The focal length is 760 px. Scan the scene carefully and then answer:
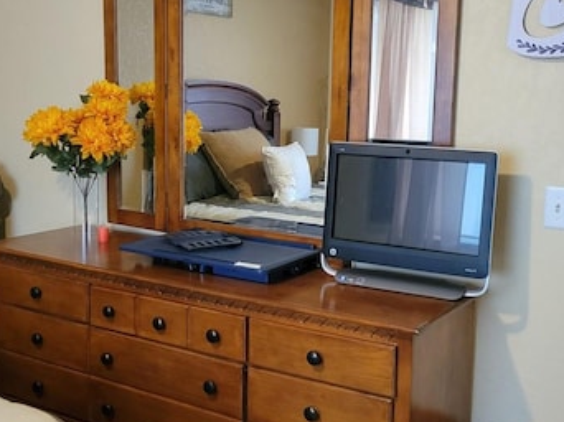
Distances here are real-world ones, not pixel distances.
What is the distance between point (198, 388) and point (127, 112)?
1112mm

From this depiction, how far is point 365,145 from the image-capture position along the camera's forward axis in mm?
2213

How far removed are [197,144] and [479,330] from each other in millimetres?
1157

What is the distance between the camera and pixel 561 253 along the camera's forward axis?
208cm

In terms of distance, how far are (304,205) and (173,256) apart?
1.48 feet

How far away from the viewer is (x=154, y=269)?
236 cm

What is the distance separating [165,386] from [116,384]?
0.69ft

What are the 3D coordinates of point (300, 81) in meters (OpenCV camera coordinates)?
(0.06, -0.41, 2.41)

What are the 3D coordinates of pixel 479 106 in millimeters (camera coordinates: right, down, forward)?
(562, -298, 2157)

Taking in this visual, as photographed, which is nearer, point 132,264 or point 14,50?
point 132,264

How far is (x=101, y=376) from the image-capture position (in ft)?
8.01

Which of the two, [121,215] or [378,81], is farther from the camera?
[121,215]

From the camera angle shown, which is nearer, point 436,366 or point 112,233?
point 436,366

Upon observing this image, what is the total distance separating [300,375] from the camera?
6.60 feet

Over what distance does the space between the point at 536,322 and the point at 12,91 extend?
7.54 feet

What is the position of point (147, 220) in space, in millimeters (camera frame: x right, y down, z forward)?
(-498, 34, 2852)

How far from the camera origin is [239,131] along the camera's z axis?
259 cm

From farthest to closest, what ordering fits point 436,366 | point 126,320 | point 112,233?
1. point 112,233
2. point 126,320
3. point 436,366

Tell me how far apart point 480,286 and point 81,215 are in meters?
1.69

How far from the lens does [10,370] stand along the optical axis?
8.86 feet

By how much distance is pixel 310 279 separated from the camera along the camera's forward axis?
7.48 ft

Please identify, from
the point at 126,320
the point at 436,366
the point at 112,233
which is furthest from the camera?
the point at 112,233

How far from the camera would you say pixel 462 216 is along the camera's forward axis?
6.76ft
